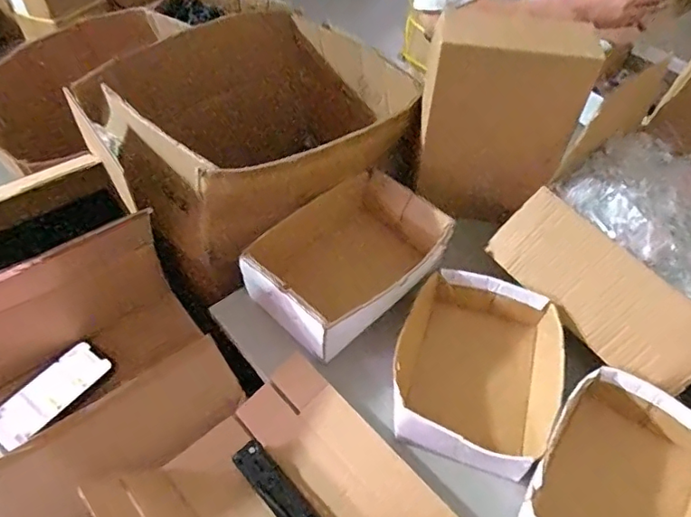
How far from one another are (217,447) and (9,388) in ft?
1.150

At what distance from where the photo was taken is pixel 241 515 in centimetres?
60.0

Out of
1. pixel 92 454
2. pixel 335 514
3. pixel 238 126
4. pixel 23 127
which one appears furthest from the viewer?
pixel 23 127

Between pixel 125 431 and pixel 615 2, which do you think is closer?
pixel 125 431

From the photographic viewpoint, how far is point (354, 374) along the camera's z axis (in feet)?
2.290

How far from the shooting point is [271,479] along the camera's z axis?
1.965 ft

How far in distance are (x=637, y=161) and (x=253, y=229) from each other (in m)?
0.576

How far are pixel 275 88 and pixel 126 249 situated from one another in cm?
50.7

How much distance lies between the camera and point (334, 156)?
2.492 ft

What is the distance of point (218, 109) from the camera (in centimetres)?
107.1

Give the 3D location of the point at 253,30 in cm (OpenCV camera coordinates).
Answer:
(-16.1, -40.0, 92.6)

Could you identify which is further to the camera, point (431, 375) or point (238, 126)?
point (238, 126)

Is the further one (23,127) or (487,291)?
(23,127)

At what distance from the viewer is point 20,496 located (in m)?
0.625

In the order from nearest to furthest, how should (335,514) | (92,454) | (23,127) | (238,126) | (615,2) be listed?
(335,514) < (92,454) < (615,2) < (238,126) < (23,127)

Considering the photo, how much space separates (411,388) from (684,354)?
0.322 m

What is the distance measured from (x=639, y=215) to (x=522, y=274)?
0.538ft

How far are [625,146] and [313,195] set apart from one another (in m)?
0.475

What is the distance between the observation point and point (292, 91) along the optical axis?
3.455 feet

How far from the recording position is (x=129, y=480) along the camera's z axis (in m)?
0.617

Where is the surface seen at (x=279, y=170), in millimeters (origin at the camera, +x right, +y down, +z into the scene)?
(-91, -122, 730)

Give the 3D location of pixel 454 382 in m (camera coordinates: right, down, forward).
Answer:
(0.143, 0.163, 0.692)

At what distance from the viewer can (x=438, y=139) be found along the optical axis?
0.798 m
